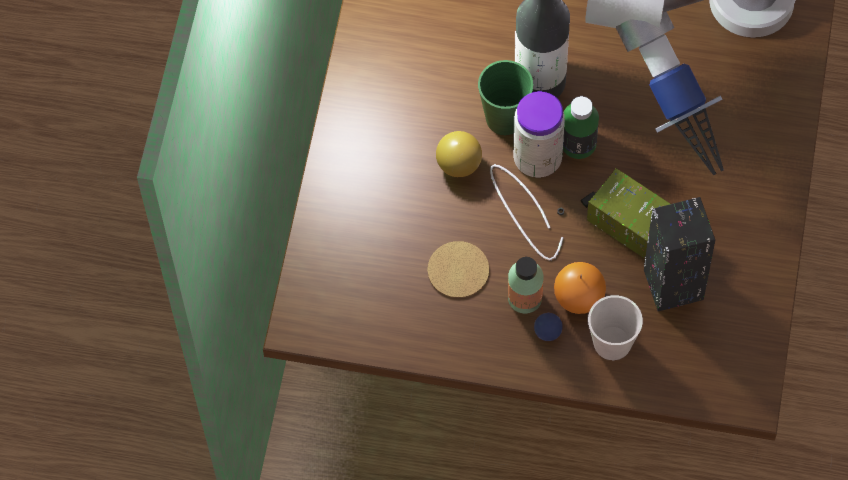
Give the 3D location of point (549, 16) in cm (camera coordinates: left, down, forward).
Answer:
(-17.5, -31.1, 358.6)

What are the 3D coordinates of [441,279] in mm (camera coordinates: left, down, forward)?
(-25, 56, 3656)

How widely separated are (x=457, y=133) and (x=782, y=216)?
1.580 feet

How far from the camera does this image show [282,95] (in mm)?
4056

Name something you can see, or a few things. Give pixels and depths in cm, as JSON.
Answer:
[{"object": "jar", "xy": [538, 134], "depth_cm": 360.7}, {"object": "cup", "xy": [503, 93], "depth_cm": 375.7}]

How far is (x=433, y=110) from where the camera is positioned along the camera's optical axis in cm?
377.8

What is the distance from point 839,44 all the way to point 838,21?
0.05 m

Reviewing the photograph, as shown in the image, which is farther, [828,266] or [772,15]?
[828,266]

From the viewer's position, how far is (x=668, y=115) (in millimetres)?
3599

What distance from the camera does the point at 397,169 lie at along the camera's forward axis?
3.74 metres

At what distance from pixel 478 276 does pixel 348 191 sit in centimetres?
23.3

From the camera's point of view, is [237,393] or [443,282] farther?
[237,393]

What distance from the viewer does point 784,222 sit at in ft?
12.11

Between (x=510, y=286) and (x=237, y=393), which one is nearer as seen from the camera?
(x=510, y=286)

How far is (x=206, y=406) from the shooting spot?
3840mm

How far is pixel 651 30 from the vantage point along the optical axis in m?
3.57

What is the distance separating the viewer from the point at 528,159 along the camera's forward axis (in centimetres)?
367.7

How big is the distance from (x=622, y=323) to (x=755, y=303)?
19.5 cm
